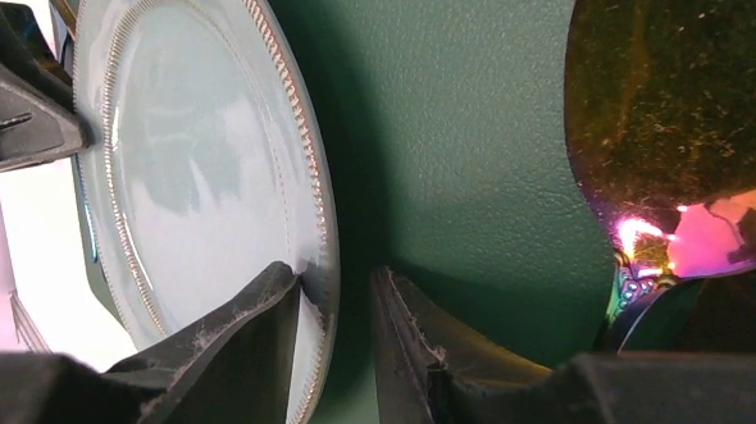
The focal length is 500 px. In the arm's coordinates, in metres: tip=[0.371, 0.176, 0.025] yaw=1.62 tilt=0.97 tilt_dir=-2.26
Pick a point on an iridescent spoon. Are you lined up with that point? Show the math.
Iridescent spoon: pixel (660, 63)
Going straight down, the gripper lands at: (334, 273)
Offset right in the picture ~ 0.075 m
Offset up in the picture ~ 0.060 m
Picture right, in the arm's axes = (cos(yaw), sin(yaw)) = (cos(1.62), sin(1.62)) = (-0.049, 0.999)
Picture up, in the arm's axes = (-sin(yaw), cos(yaw)) = (-0.999, -0.049)
Move = offset right * picture right + offset up * picture up = 0.075 * (-0.049, 0.999) + 0.060 * (-0.999, -0.049) = (-0.064, 0.072) m
Goal = tip + move = (0.371, 0.176) + (-0.064, 0.072) = (0.307, 0.248) m
Length of the move = sqrt((-0.064)**2 + 0.072**2) = 0.096 m
Lined up (within 0.02 m)? 0.096 >= 0.02, so no
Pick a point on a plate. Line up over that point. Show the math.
Plate: pixel (205, 174)
Going straight down, the gripper lands at: (334, 273)
Offset right in the picture ~ -0.087 m
Offset up in the picture ~ 0.015 m
Picture right, in the arm's axes = (cos(yaw), sin(yaw)) = (cos(1.62), sin(1.62)) = (-0.049, 0.999)
Picture up, in the arm's axes = (-sin(yaw), cos(yaw)) = (-0.999, -0.049)
Move = offset right * picture right + offset up * picture up = -0.087 * (-0.049, 0.999) + 0.015 * (-0.999, -0.049) = (-0.011, -0.088) m
Goal = tip + move = (0.371, 0.176) + (-0.011, -0.088) = (0.360, 0.088) m
Length of the move = sqrt((-0.011)**2 + (-0.088)**2) = 0.089 m
Already lined up (within 0.02 m)? 0.089 >= 0.02, so no
